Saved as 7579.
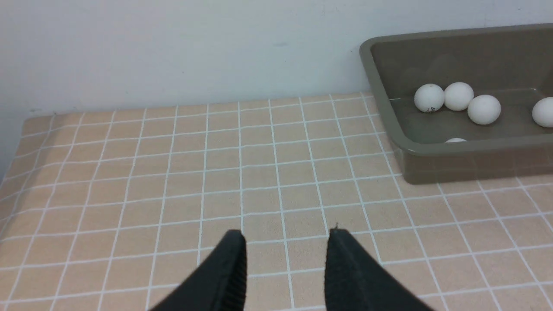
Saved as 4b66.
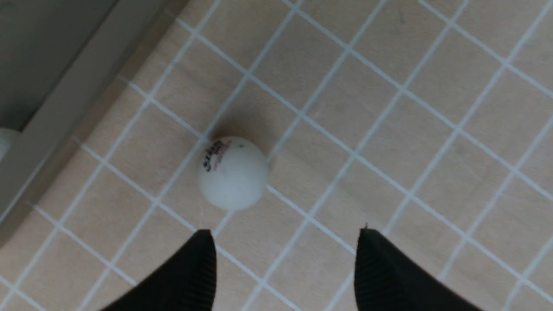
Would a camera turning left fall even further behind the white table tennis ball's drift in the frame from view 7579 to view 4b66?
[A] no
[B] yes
A

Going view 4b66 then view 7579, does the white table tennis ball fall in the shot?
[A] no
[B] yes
A

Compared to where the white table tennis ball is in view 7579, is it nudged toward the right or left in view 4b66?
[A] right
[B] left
B

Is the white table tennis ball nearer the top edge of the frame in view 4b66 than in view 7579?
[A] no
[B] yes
A

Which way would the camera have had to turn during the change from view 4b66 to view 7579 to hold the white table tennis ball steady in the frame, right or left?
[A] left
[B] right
B

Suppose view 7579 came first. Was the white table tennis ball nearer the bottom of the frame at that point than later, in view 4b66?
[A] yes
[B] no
B

